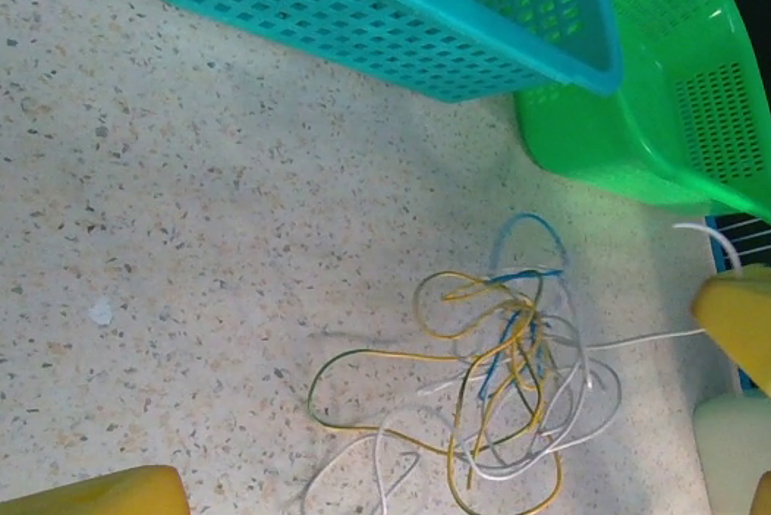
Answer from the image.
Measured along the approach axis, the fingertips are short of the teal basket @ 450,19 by 7 in.
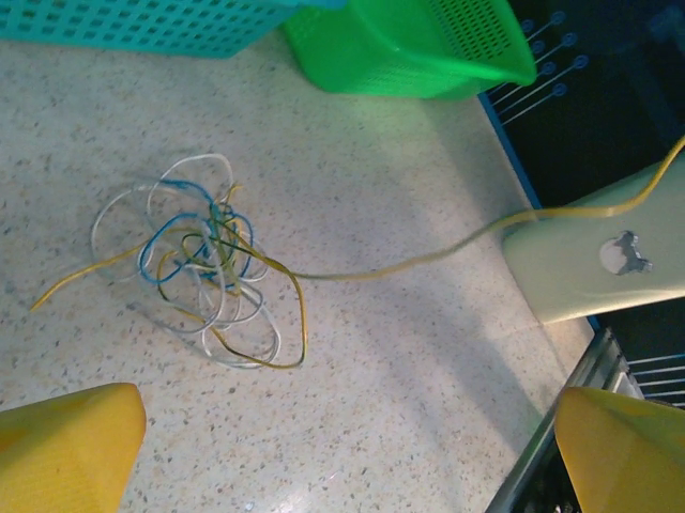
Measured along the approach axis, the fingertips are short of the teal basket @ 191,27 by 9 in.
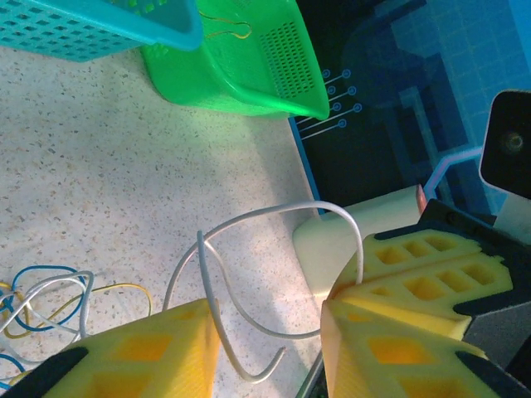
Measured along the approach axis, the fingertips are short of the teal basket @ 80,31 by 7 in.
